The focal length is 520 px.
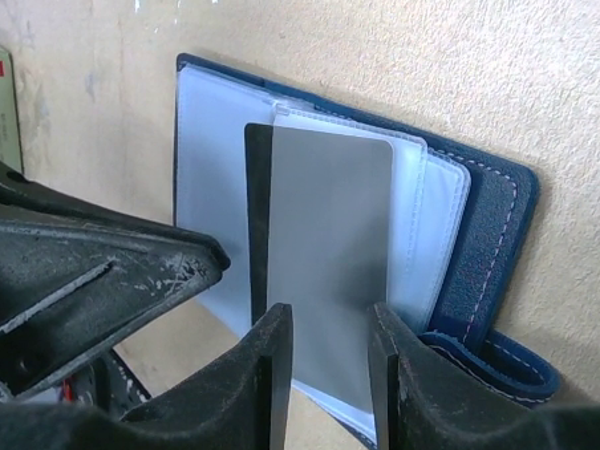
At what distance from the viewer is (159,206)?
0.895ft

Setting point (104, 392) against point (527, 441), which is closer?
point (527, 441)

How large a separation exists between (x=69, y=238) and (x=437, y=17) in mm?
126

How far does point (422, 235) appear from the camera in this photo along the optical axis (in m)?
0.13

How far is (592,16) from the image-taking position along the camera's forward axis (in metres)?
0.10

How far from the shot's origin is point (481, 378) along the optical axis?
11.9 cm

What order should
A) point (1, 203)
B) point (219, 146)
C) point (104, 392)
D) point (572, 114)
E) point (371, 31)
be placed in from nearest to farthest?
point (572, 114) < point (371, 31) < point (1, 203) < point (219, 146) < point (104, 392)

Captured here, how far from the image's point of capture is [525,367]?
0.12 metres

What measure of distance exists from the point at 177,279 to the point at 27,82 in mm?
340

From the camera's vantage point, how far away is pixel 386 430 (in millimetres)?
103

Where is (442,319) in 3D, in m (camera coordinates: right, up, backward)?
(0.037, -0.024, -0.131)

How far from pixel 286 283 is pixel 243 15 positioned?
0.316 feet

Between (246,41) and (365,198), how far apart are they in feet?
0.28

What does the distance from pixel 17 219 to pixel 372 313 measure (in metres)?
0.11

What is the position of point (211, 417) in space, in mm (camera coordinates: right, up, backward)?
(-12, -26, -69)

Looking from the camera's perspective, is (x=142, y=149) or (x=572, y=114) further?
(x=142, y=149)

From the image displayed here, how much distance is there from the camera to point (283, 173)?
165mm

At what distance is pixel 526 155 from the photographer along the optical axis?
0.11 metres

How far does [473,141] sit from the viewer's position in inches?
4.90

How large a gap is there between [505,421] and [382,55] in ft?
0.34

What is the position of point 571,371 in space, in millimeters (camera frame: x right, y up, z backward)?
(61, -33, -111)

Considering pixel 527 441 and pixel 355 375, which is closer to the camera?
pixel 527 441

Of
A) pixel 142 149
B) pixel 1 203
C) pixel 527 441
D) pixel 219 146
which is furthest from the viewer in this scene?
pixel 142 149
